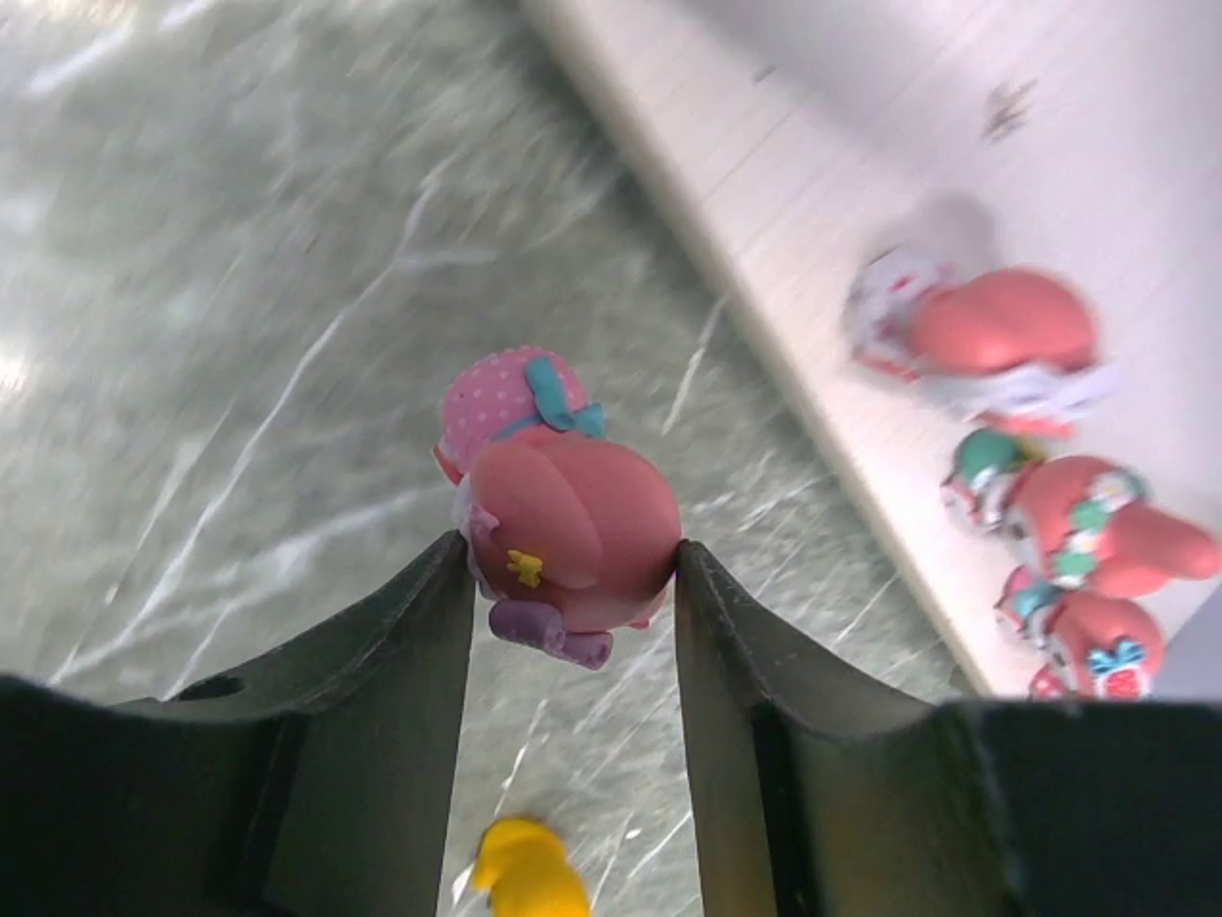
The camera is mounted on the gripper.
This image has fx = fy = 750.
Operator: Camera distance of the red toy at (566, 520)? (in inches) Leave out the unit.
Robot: 5.2
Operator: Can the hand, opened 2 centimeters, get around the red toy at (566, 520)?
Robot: No.
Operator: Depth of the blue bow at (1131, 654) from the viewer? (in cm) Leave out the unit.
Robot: 26.4
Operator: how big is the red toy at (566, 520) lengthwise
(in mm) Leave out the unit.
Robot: 67
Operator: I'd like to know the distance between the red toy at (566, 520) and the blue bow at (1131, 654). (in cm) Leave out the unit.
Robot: 24.1
